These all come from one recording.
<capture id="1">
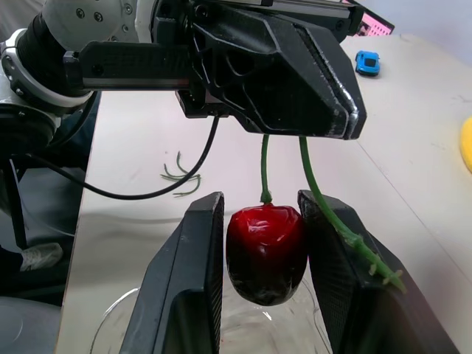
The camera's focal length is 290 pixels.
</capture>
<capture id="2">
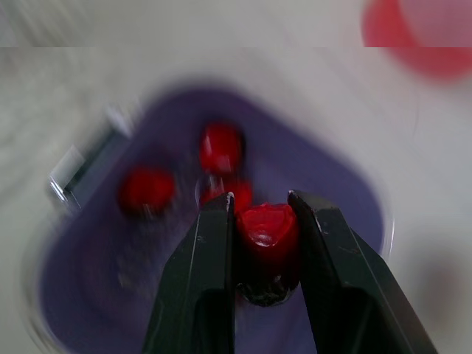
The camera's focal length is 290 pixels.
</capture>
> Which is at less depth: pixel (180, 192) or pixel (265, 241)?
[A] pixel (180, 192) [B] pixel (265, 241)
B
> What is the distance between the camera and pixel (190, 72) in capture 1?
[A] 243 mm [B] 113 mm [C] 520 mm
B
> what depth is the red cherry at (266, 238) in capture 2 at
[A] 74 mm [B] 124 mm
A
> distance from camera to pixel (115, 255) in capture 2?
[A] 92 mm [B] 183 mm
B
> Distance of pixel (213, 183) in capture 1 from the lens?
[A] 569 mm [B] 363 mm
B
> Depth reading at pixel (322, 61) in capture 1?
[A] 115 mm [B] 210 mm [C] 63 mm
C
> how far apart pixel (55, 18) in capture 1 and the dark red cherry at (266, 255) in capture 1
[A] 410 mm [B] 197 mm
B
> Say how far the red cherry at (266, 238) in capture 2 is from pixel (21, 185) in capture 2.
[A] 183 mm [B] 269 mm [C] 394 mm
A
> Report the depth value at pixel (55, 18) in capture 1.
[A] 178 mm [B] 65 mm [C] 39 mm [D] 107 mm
A
